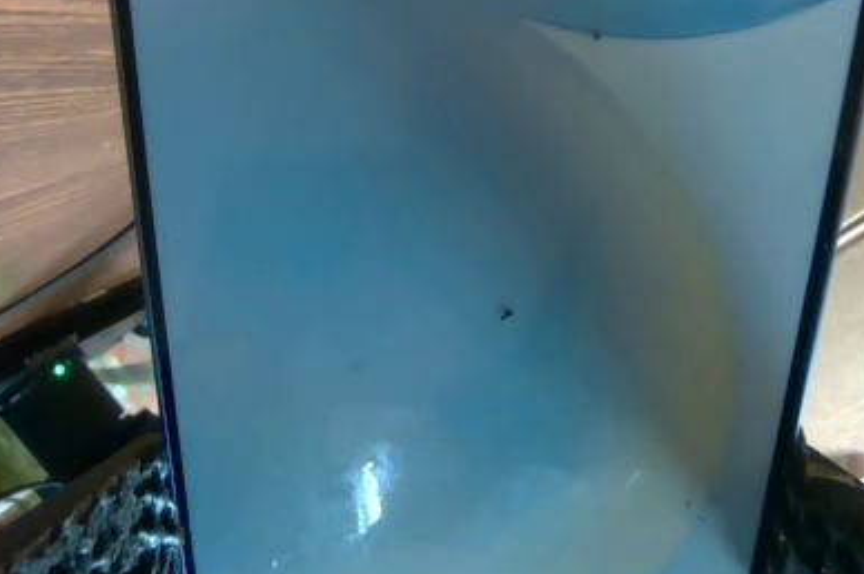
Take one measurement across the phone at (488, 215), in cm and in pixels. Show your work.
Actual size ≈ 7.4 cm
Edges: (139, 215), (838, 215)
Size in pixels = 838 - 139 = 699 px
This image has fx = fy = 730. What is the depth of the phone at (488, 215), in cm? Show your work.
Depth = focal length · actual size / size in pixels = 730 · 7.4 / 699 = 7.7 cm
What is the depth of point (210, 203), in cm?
7.6
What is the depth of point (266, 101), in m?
0.073
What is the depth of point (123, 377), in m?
0.544
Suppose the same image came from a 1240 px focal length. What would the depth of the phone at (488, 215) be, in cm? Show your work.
Depth = focal length · actual size / size in pixels = 1240 · 7.4 / 699 = 13.1 cm
